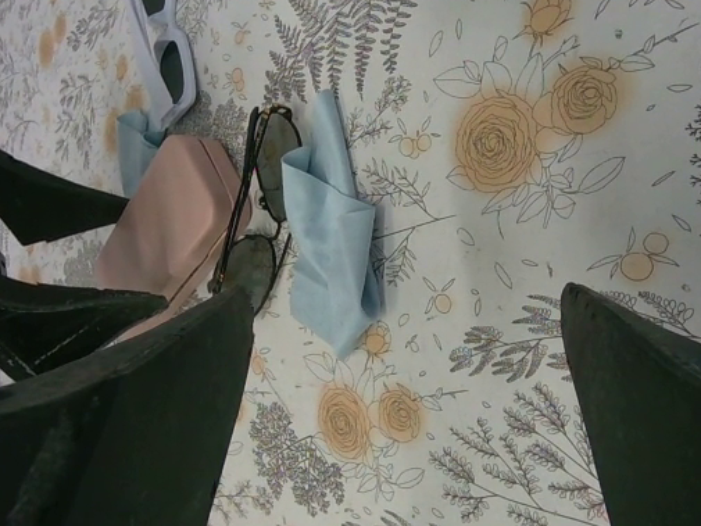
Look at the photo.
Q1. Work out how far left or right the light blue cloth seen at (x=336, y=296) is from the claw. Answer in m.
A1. That's 0.036m to the left.

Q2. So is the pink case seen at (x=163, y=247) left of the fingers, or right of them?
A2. My answer: left.

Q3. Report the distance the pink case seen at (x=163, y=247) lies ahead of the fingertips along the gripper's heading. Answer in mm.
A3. 137mm.

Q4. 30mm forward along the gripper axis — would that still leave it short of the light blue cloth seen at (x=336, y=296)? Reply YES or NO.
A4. YES

